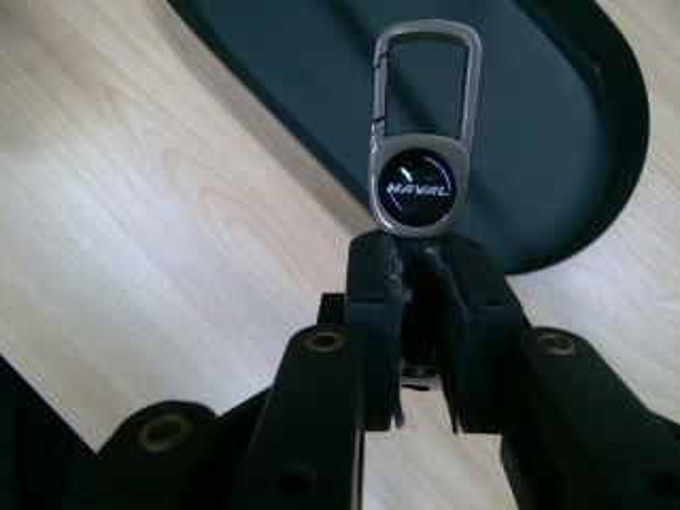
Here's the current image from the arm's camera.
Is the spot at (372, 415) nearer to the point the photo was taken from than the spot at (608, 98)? Yep
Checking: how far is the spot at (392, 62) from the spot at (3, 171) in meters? Straight line: 0.219 m.
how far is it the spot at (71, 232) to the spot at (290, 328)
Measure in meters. Somewhere around 0.129 m.
